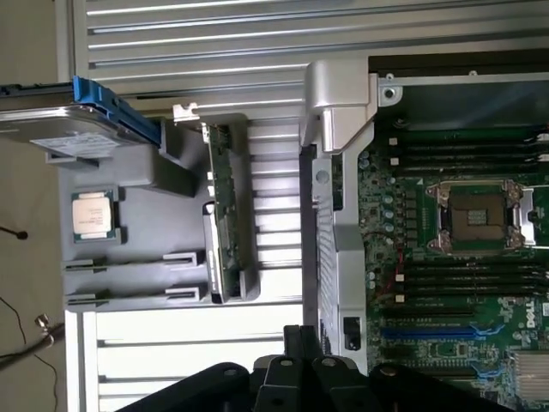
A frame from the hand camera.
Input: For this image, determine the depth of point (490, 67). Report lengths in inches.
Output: About 8 inches from the camera.
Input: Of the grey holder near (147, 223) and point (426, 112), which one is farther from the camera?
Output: The more distant is the grey holder near (147, 223).
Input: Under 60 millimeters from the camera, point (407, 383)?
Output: no
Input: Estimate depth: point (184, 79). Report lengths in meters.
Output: That's 0.39 meters.
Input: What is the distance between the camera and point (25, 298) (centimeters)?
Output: The camera is 128 centimeters from point (25, 298).
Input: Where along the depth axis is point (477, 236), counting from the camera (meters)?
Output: Depth: 0.35 meters.
